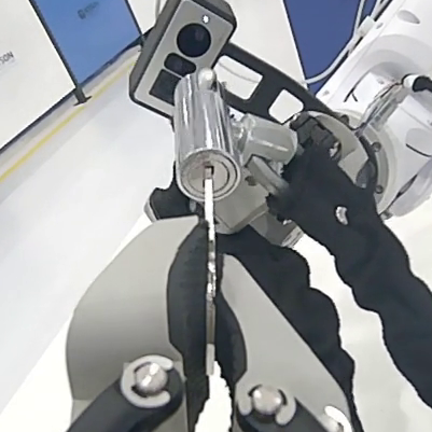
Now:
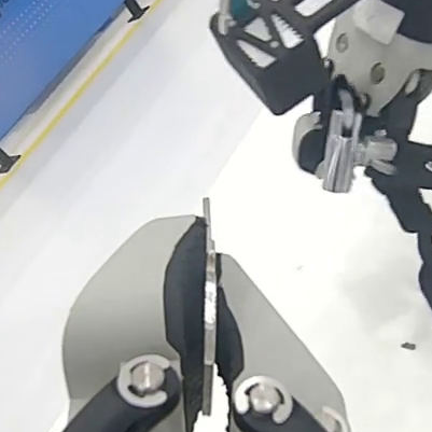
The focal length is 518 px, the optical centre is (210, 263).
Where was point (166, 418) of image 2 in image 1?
on the gripper
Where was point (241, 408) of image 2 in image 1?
on the gripper
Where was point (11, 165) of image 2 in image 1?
out of view
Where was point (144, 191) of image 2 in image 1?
out of view
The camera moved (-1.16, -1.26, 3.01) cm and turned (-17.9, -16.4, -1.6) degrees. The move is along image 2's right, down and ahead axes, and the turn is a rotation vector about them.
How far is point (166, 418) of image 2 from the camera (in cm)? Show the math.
Same point in image 1: it moves with the camera, so can't triangulate
Depth by eye ≈ 8.5 cm
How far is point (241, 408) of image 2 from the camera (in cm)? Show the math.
Same point in image 1: it moves with the camera, so can't triangulate
Depth by eye ≈ 8.7 cm
